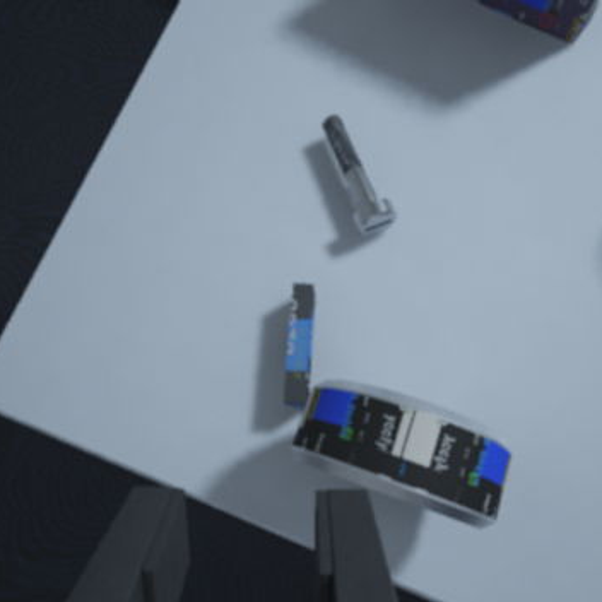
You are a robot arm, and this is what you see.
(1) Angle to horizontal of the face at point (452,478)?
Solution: 24 degrees
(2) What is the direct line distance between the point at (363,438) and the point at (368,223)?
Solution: 133 millimeters
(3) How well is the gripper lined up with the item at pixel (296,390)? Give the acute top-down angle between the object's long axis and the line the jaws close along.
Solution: 86 degrees
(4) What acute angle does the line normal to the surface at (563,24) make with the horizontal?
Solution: 0 degrees
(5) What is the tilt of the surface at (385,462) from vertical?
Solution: 83 degrees
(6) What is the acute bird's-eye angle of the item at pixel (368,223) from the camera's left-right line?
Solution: 70 degrees
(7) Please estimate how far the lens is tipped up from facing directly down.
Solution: 20 degrees
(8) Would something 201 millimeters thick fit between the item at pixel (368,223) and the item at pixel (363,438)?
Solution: no
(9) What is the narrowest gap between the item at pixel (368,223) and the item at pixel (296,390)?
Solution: 40 millimeters
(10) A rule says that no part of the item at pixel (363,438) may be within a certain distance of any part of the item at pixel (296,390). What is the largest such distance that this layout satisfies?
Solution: 10 millimeters
